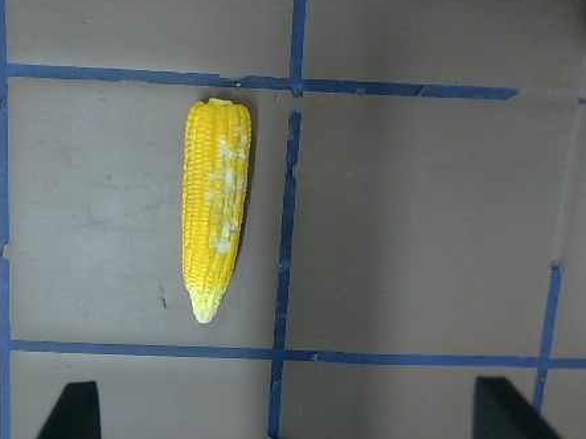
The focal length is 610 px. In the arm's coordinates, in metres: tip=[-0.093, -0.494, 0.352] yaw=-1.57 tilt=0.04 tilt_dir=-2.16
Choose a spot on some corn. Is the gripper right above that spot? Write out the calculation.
Corn: at (217, 148)
Going straight down, the gripper lands at: (238, 193)
Error right in the picture ≈ -0.016 m
Error up in the picture ≈ 0.035 m
Picture right, in the arm's axes = (cos(yaw), sin(yaw)) = (cos(-1.57), sin(-1.57)) = (0.001, -1.000)
Picture up, in the arm's axes = (-sin(yaw), cos(yaw)) = (1.000, 0.001)
Move = error right × picture right + error up × picture up = -0.016 × (0.001, -1.000) + 0.035 × (1.000, 0.001) = (0.035, 0.016) m
Goal = tip + move = (-0.093, -0.494) + (0.035, 0.016) = (-0.058, -0.478) m
Distance to move = √(0.035² + 0.016²) = 0.038 m
Lined up (within 0.02 m)? 0.038 ≥ 0.02, so no
